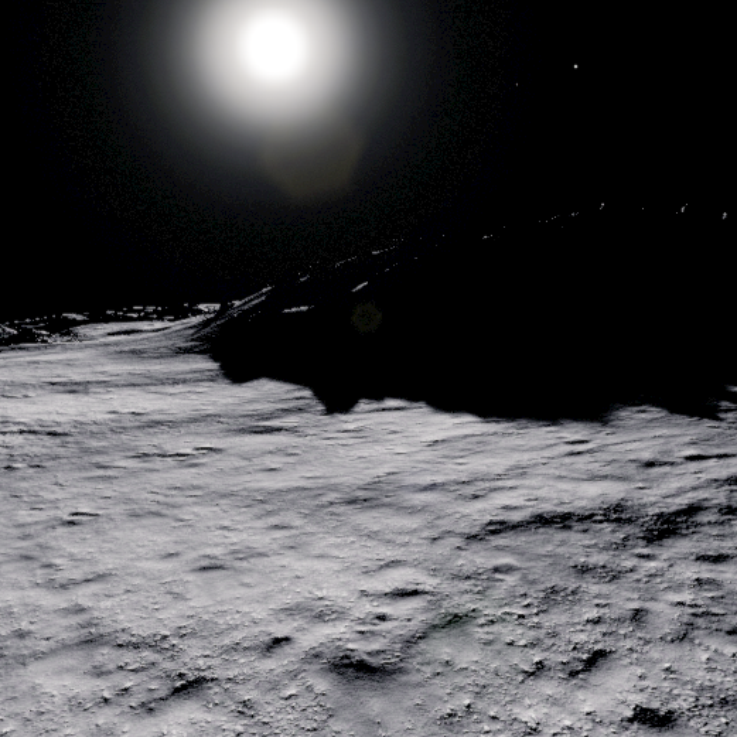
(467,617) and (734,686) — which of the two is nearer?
(734,686)

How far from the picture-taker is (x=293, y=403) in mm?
25811

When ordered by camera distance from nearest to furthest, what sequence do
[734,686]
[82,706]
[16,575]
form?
1. [734,686]
2. [82,706]
3. [16,575]

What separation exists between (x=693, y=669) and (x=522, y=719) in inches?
103

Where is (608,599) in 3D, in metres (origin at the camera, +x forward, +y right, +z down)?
(7.41, 4.15, 4.00)

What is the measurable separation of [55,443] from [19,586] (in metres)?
12.3

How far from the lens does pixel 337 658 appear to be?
6.63 meters

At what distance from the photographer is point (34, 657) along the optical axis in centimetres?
701

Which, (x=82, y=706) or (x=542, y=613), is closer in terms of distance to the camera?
(x=82, y=706)

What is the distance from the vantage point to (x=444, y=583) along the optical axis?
330 inches

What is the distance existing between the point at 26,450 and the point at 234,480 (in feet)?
33.4

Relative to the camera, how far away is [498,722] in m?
5.40

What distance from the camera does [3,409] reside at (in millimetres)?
26724

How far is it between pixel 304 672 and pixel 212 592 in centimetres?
292

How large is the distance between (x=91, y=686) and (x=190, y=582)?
2.57m

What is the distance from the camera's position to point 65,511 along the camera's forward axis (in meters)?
12.6

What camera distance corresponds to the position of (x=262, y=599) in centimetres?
823

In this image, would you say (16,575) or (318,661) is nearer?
(318,661)

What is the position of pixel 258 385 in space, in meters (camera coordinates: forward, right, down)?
(32.88, -7.83, 1.38)

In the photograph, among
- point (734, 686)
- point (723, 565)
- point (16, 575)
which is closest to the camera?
point (734, 686)

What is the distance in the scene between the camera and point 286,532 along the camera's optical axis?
10.8m

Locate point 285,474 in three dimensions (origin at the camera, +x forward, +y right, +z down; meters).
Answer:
(14.68, -2.68, 3.51)

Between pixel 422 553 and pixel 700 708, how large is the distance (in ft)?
16.9
